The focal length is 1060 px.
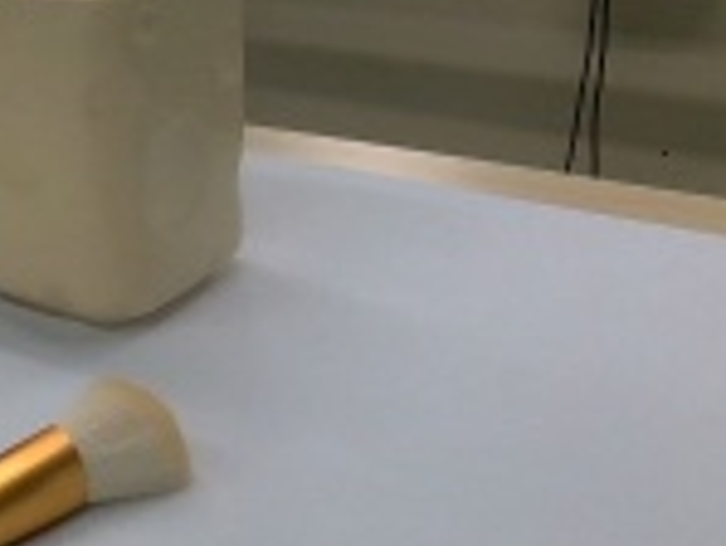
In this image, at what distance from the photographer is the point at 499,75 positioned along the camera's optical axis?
1.59 m

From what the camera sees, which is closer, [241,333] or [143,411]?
[143,411]

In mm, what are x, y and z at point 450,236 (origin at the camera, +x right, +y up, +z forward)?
(32, 13, 430)

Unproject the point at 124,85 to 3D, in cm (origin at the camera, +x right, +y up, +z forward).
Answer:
(-7.0, 5.5, 31.0)

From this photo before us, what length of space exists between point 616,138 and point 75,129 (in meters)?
1.33

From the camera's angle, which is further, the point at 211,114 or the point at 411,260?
the point at 411,260

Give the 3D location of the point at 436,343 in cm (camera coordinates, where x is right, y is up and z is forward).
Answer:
(2.2, -2.3, 34.9)

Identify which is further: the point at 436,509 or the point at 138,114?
the point at 138,114

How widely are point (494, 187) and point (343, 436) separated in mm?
266

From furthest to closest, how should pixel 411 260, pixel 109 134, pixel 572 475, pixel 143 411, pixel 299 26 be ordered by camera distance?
pixel 299 26, pixel 411 260, pixel 109 134, pixel 572 475, pixel 143 411

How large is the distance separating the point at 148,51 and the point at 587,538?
18.0cm

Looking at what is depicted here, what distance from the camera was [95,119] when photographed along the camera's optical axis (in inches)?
12.17

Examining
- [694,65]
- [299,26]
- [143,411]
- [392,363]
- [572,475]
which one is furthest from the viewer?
[299,26]

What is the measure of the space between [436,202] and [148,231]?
16.1 cm

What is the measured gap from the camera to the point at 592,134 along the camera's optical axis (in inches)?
61.98

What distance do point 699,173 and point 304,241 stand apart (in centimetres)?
121.8

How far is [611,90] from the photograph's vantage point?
1549 millimetres

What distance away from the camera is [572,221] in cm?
44.7

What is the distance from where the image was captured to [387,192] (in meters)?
0.47

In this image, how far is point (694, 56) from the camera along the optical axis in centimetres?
149.8

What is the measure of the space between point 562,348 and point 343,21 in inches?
53.80

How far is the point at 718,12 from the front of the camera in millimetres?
1470

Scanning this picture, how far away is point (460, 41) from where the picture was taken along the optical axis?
160.0cm
